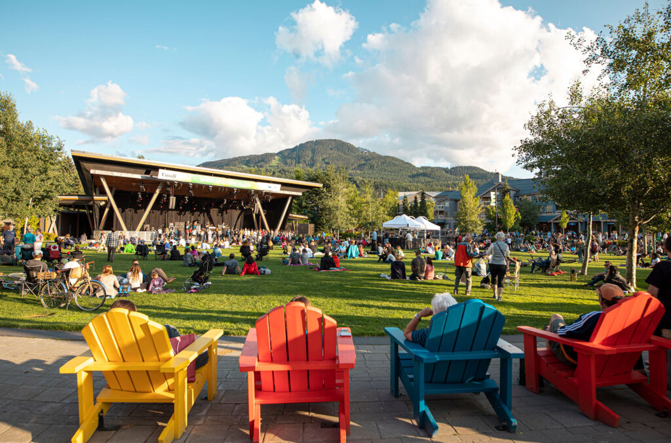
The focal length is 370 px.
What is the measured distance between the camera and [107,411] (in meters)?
2.99

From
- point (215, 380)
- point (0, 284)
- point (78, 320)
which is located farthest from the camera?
point (0, 284)

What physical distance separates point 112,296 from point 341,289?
5.18 meters

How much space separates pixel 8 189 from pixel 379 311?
2754cm

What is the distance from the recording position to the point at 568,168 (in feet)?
35.7

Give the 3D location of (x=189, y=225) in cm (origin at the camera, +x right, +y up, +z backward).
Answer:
(-1445, -36, -3688)

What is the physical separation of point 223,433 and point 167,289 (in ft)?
23.3

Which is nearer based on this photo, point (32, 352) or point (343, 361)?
point (343, 361)

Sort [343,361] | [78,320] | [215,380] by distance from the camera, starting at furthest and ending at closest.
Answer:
1. [78,320]
2. [215,380]
3. [343,361]

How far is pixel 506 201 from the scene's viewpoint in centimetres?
4712

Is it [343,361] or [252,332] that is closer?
[343,361]

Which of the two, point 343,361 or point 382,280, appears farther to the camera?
point 382,280

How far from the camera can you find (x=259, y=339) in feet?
8.45

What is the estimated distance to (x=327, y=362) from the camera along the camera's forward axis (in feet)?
8.66

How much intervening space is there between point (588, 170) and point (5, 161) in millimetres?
32026

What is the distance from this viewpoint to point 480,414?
3000mm

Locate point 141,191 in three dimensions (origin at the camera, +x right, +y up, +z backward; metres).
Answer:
(-17.06, 2.63, -32.78)

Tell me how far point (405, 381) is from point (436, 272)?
1082 centimetres

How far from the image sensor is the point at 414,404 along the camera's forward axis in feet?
9.38

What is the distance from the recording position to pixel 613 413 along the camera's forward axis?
2768mm

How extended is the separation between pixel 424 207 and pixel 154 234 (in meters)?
52.3

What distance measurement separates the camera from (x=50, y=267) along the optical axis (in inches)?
480

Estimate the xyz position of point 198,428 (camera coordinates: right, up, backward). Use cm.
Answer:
(-102, -154, -277)
